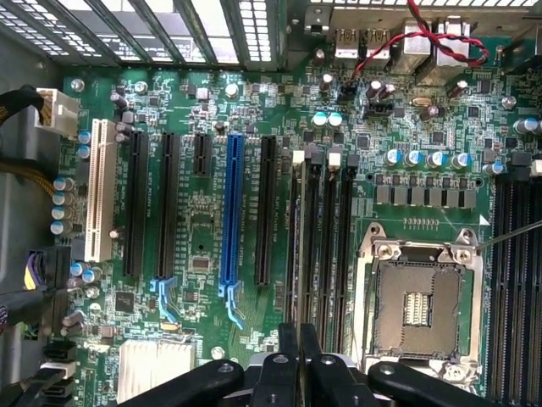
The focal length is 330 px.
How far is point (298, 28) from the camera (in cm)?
19.3
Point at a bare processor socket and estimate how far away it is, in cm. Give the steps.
Location: (419, 296)
Endpoints: (354, 302), (481, 309)
Span in pixels = sqrt((481 - 354)^2 + (309 - 302)^2) = 127 px
True span: about 7.8 cm
Depth = focal length * true span / span in pixels = 330 * 7.8 / 127 = 20.3 cm
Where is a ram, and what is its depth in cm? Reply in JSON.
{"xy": [296, 247], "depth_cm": 20.6}
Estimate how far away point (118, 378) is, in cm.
20.4
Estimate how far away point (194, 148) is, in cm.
20.4
